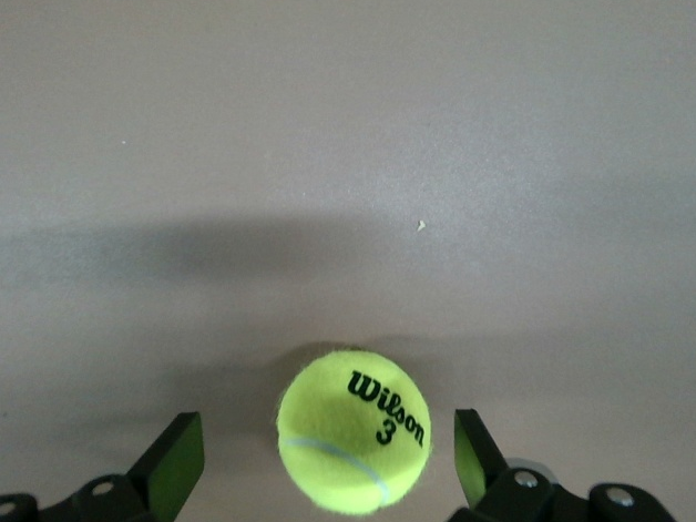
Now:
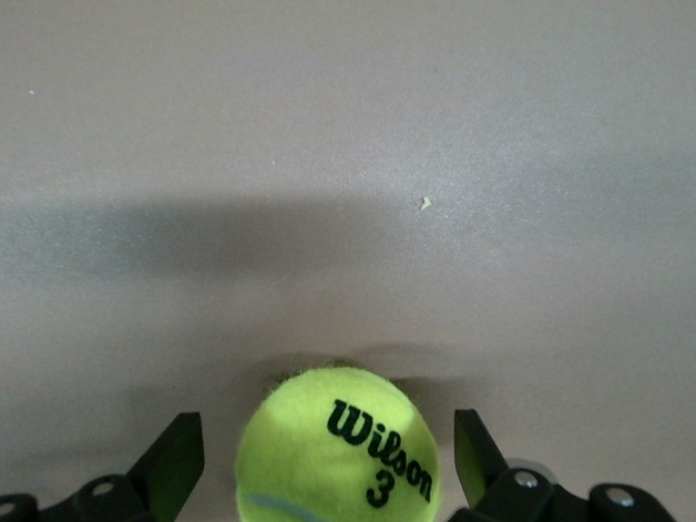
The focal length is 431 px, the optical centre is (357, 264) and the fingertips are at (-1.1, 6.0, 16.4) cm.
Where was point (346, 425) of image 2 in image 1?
[361, 388]
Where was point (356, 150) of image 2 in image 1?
[367, 184]
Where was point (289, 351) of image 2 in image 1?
[315, 339]
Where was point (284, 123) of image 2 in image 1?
[313, 164]
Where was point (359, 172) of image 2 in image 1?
[370, 201]
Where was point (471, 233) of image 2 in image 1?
[457, 248]
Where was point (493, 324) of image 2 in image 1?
[475, 320]
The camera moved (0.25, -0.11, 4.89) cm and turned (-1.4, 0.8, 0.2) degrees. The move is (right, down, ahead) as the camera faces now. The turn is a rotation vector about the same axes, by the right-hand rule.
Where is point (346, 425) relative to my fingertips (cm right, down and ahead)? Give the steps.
Same point in image 1: (361, 388)
Lens distortion: small
With the camera's turn undone = (361, 388) rotated by (1.4, -0.8, -0.2) degrees = (355, 377)
Shift in y = 377 − 425 = -48 px
Pixels from centre = 377 − 264 = 113 px
Depth = (focal length × move down − pixels from centre × move ahead) / shift = (431 × (-0.11) − 113 × 4.89) / (-48) = (-47.41 − 552.57) / (-48) = -599.98 / (-48) = 12.5 cm
Right of the camera = (x − centre x) × depth / focal length = (346 − 357) × 12.5 / 431 = -0.3 cm
Down from the camera = (y − centre y) × depth / focal length = (425 − 264) × 12.5 / 431 = 4.7 cm
From the fingertips = (right, down, depth) − fingertips = (-0.3, 4.7, 12.5) − (-1.1, 6.0, 16.4) = (0.8, -1.3, -3.9) cm
Between the fingers? maybe
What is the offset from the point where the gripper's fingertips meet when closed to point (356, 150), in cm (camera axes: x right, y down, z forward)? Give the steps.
Same point in image 1: (367, 184)
Lens distortion: small
With the camera's turn undone = (367, 184) rotated by (1.4, -0.8, -0.2) degrees = (361, 173)
Shift in y = 173 − 150 = 23 px
Pixels from centre = 173 − 264 = -91 px
Depth = (focal length × move down − pixels from centre × move ahead) / shift = (431 × (-0.11) − (-91) × 4.89) / 23 = (-47.41 − (-444.99)) / 23 = 397.58 / 23 = 17.3 cm
Right of the camera = (x − centre x) × depth / focal length = (356 − 357) × 17.3 / 431 = 0.0 cm
Down from the camera = (y − centre y) × depth / focal length = (150 − 264) × 17.3 / 431 = -4.6 cm
From the fingertips = (right, down, depth) − fingertips = (0.0, -4.6, 17.3) − (-1.1, 6.0, 16.4) = (1.1, -10.6, 0.9) cm
Between the fingers? no
